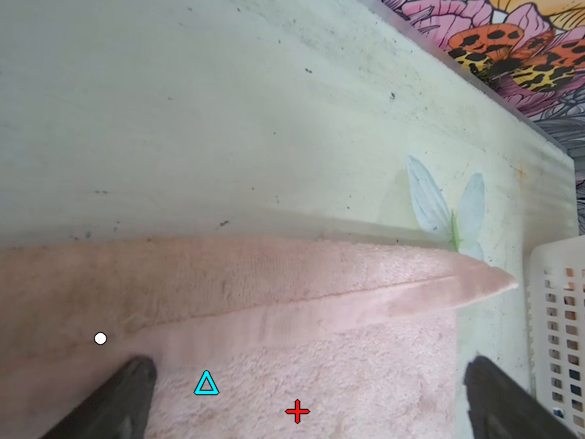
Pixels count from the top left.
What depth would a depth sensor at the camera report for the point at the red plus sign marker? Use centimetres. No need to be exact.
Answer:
14 cm
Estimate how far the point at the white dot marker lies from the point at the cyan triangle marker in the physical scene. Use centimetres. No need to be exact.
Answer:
4 cm
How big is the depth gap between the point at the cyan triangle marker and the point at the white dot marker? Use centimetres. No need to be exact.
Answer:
2 cm
